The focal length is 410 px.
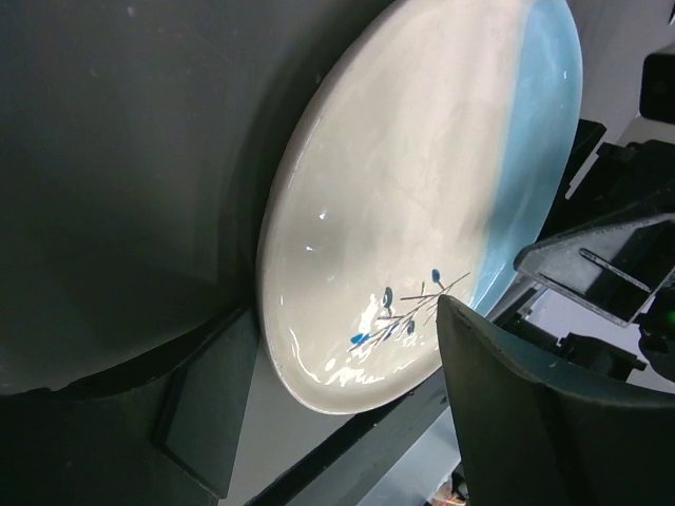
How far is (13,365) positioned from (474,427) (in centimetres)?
11.2

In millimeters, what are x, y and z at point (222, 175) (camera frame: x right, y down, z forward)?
(-34, -22, 115)

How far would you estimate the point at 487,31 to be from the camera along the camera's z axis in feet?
0.511

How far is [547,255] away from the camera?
204mm

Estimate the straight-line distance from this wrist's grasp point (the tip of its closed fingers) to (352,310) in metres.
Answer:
0.032

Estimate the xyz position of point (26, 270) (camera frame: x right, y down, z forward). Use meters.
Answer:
(-0.069, 0.004, 0.089)

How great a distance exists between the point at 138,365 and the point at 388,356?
0.156 metres

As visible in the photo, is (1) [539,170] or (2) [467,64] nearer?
(2) [467,64]

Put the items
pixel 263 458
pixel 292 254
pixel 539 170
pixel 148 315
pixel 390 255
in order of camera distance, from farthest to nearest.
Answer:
pixel 539 170 > pixel 263 458 > pixel 390 255 > pixel 292 254 > pixel 148 315

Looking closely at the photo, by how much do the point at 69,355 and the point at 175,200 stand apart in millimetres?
49

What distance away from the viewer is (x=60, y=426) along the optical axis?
0.165 feet

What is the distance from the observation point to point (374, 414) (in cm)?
33.7

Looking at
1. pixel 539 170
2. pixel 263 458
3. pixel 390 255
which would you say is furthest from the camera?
pixel 539 170

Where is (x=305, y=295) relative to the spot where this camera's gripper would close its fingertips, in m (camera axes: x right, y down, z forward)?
(-0.015, -0.003, 0.005)

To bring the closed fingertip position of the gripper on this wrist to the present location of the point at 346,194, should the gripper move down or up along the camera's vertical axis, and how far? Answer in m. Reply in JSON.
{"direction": "up", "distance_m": 0.040}

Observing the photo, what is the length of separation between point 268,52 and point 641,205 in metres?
0.204

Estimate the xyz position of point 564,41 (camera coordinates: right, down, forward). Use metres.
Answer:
(0.105, -0.101, 0.193)

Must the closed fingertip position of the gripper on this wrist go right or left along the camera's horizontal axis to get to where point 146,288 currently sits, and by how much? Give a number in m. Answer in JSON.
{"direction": "left", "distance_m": 0.056}

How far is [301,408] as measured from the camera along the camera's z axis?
224 millimetres

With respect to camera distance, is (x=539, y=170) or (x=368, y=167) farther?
(x=539, y=170)

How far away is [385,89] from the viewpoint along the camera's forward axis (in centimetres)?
13.4

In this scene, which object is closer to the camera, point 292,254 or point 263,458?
point 292,254

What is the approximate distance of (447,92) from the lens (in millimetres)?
157

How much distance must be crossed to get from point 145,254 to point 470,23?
0.441ft

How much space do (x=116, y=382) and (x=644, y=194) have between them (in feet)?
0.916

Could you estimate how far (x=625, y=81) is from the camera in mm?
435

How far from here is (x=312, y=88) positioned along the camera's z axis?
0.407ft
